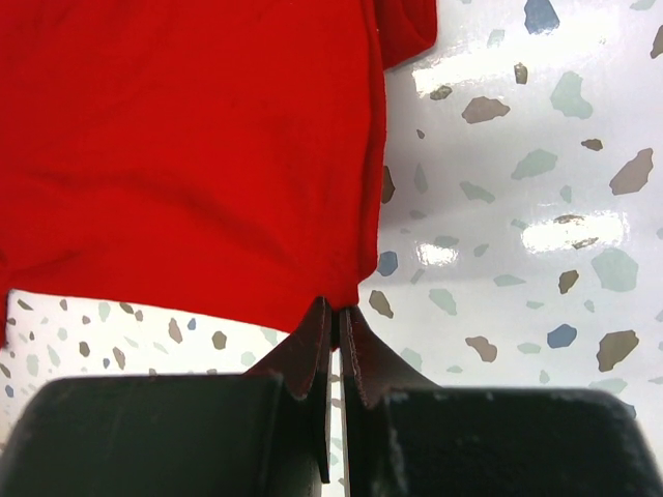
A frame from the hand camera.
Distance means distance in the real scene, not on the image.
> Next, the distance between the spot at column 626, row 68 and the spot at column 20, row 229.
391 mm
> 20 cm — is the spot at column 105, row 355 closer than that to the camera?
no
